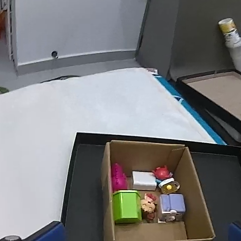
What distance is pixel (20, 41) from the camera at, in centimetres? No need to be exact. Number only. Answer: 151
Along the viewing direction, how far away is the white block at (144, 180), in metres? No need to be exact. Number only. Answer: 0.48
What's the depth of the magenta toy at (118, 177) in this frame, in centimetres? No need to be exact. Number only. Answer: 45
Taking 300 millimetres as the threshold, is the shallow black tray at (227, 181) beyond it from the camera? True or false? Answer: True.
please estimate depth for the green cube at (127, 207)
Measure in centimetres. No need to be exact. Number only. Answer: 40
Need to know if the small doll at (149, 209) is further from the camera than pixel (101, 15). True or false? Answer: False.
